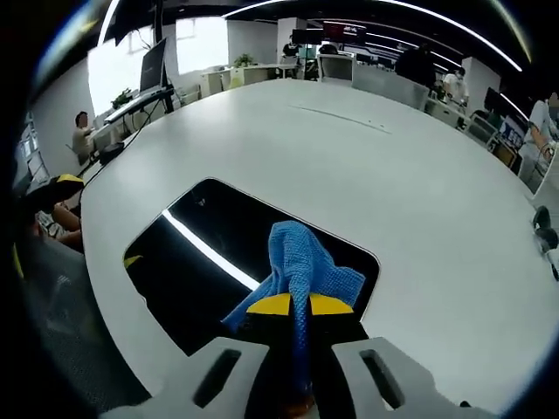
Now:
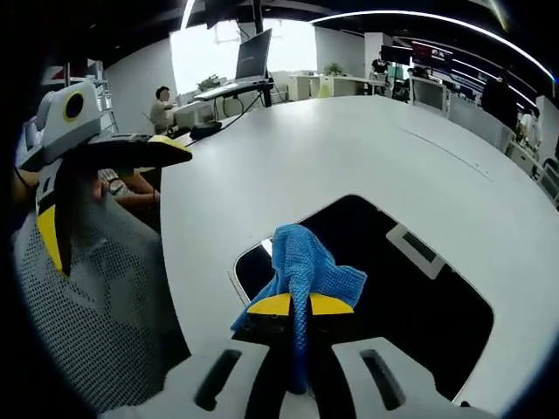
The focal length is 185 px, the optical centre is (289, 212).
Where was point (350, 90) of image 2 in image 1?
[261, 78]
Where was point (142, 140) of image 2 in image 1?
[53, 181]
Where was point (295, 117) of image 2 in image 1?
[185, 119]
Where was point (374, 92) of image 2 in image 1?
[285, 76]
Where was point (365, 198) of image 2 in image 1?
[219, 178]
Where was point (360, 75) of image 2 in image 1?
[272, 61]
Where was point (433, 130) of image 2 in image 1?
[326, 99]
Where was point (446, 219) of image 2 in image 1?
[309, 176]
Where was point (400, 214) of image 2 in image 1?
[252, 183]
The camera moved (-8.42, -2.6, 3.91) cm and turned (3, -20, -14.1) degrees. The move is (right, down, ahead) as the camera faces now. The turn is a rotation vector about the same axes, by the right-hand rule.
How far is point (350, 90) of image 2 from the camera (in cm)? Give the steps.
Match in image 1: (261, 78)
Lens distortion: too large to triangulate
Depth by eye ≈ 304.2 cm
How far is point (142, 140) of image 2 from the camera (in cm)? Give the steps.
Match in image 1: (53, 181)
Lens distortion: too large to triangulate
Depth by eye ≈ 11.8 cm
